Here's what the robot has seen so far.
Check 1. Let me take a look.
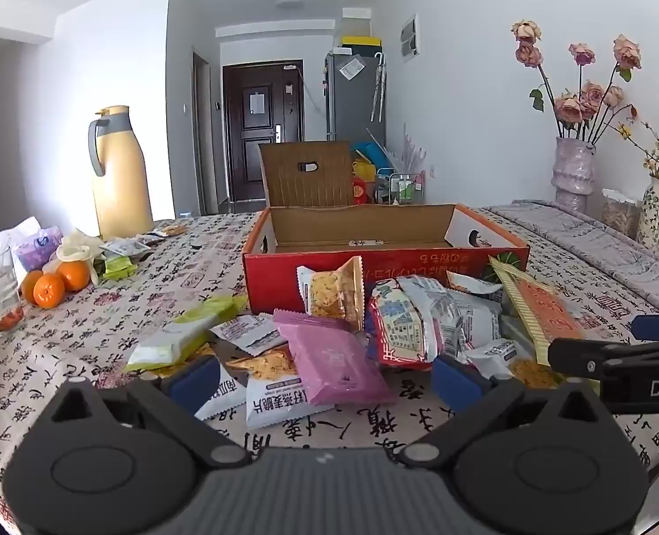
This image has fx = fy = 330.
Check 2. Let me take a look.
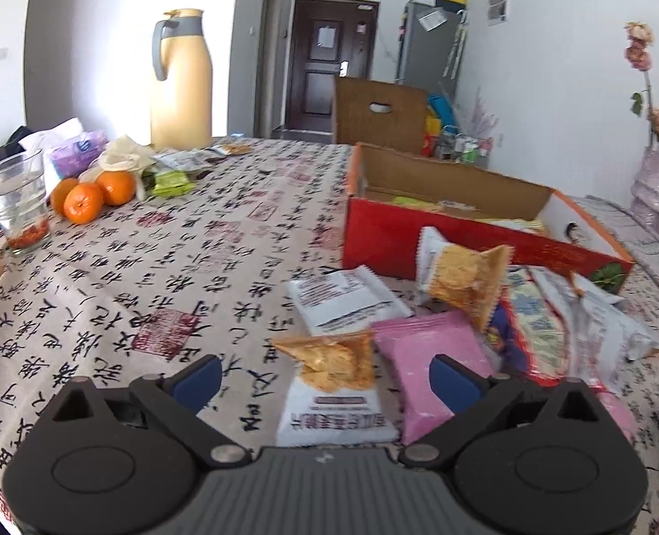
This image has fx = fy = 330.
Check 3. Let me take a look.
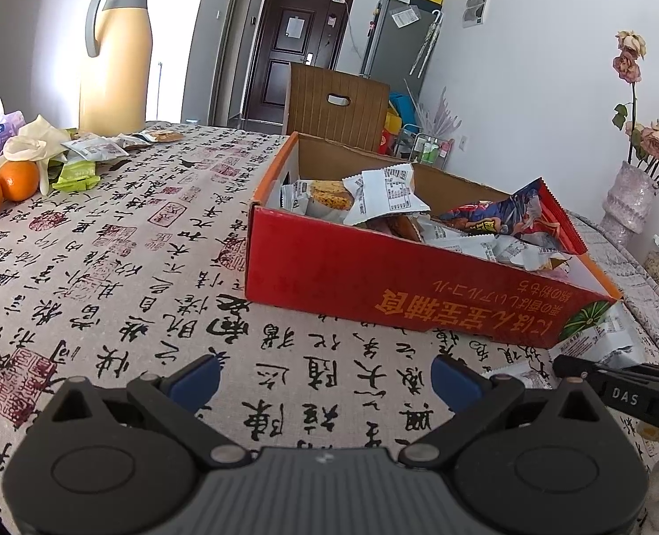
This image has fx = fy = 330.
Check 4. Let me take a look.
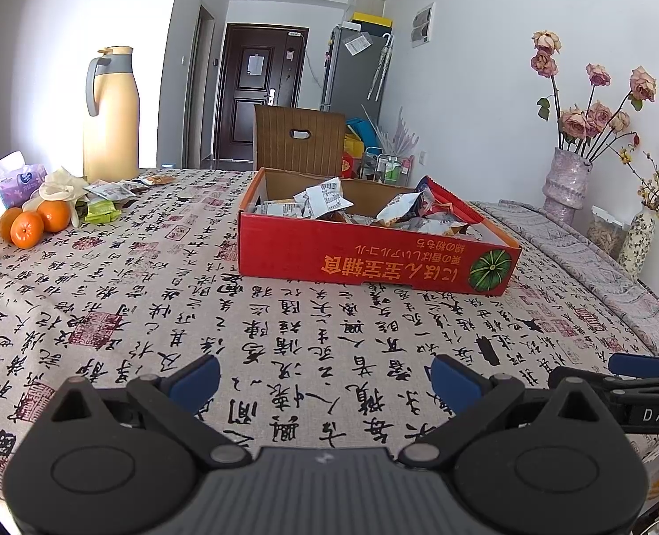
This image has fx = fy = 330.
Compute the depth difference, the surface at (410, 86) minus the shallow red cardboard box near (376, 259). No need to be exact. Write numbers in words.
Seventy-three inches.
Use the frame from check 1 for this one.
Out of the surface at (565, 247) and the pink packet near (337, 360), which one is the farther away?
The surface at (565, 247).
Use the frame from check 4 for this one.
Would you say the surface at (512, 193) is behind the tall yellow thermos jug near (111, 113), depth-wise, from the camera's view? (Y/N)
Y.
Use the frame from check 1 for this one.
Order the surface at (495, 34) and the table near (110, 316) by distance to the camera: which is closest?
The table near (110, 316).
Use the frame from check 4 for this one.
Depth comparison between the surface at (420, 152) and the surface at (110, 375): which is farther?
The surface at (420, 152).
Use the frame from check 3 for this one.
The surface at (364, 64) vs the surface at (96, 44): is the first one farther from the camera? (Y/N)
Y.
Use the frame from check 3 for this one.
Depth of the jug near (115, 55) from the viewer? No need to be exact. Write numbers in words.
Fifteen inches.
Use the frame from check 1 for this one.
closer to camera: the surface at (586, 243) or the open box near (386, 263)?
The open box near (386, 263).
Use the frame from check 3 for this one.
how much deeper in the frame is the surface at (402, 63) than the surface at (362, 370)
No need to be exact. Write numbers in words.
Ninety-two inches.
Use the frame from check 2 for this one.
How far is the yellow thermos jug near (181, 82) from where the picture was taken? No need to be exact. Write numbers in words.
Twenty inches.
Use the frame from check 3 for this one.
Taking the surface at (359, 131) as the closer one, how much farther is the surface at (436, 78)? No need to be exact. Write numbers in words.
Forty-six inches.
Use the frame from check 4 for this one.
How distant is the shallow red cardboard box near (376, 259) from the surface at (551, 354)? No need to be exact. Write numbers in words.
Nine inches.
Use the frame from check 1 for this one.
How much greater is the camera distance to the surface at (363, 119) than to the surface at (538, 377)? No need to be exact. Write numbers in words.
One hundred ten inches.
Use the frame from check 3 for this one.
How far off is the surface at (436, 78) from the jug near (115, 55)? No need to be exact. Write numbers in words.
One hundred one inches.
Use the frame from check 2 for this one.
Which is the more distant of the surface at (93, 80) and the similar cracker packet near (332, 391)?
The surface at (93, 80).
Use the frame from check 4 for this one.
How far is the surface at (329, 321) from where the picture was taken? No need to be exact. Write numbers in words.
Eleven inches.
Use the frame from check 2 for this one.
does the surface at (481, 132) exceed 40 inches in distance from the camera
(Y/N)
Y.
